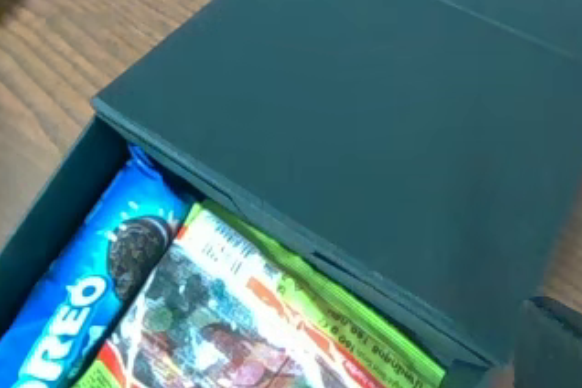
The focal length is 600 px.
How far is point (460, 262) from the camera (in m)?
0.233
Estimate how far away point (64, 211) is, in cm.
29.0
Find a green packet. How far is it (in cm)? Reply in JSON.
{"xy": [251, 368], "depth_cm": 27.9}
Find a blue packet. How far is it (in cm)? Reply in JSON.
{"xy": [85, 290], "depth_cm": 28.7}
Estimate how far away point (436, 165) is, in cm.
26.3
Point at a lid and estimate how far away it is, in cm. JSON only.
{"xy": [377, 92], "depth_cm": 29.0}
